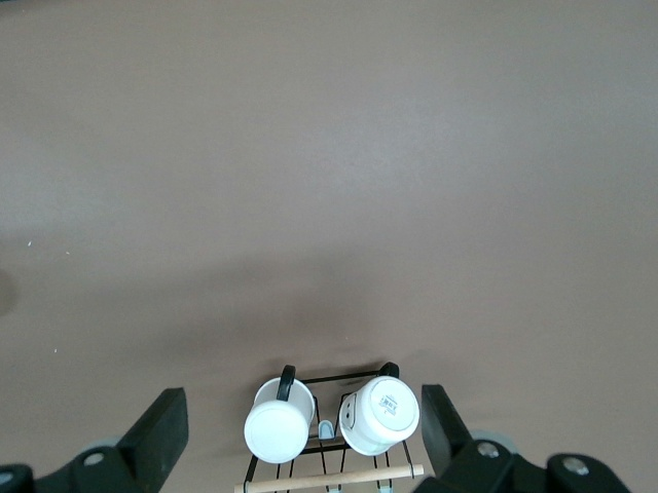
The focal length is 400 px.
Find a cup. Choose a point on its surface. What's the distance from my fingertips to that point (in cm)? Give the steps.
Where the fingertips would meet: at (305, 392), depth ≈ 16.4 cm
Cup: at (278, 423), depth ≈ 52.3 cm
Ahead = object depth - fingertip depth = 52.3 - 16.4 = 35.9 cm
Right of the fingertips ≈ -6.0 cm
Down from the fingertips ≈ 17.2 cm
Total distance = √(ahead² + right² + down²) = √(35.9² + (-6.0)² + 17.2²) = 40.3 cm
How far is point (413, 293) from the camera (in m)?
0.648
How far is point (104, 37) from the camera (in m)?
0.607
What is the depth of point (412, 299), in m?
0.649
